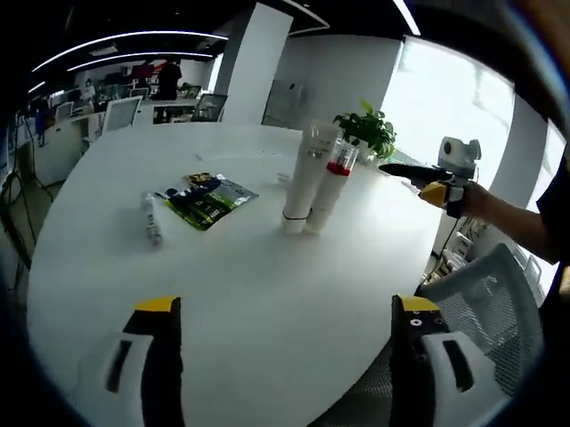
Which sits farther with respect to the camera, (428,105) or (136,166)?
(428,105)

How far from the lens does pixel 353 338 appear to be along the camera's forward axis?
0.600 feet

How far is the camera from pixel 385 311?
0.224 metres

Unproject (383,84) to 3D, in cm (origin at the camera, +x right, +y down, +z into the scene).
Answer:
(131.4, -178.5, 190.6)

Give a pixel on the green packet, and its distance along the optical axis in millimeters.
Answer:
(207, 197), 337 millimeters

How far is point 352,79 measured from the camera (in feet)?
7.211

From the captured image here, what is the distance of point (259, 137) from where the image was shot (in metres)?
0.835

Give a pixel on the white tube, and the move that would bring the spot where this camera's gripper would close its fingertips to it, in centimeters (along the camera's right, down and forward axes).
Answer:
(303,182), offset (2.3, -9.4, 14.1)

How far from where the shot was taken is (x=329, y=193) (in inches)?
11.47

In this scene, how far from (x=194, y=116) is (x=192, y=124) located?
1409 millimetres

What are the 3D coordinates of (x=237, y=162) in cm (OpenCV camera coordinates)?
(-14.8, -14.8, 51.7)

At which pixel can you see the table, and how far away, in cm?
(267, 294), 21.4 cm

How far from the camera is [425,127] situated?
173.3 cm

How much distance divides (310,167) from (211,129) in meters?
0.764

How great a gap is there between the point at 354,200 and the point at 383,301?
323 mm

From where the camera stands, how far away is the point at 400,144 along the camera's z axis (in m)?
2.067

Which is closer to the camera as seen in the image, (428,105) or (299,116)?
(428,105)

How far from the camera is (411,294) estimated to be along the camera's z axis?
0.262 m

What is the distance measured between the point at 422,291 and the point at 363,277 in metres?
0.140

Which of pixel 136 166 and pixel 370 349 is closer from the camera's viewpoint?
pixel 370 349
